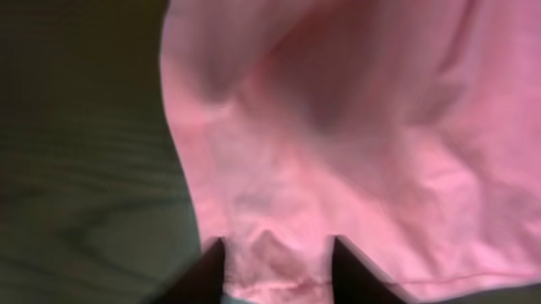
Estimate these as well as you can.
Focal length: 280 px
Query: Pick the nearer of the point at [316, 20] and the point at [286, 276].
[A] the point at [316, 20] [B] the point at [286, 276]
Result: A
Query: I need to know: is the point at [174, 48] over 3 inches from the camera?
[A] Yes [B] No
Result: A
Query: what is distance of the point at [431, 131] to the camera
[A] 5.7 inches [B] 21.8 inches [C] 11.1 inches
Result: A
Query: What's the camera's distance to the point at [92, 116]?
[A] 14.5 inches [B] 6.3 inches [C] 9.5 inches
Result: B
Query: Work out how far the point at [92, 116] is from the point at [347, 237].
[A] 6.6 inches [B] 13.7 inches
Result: A
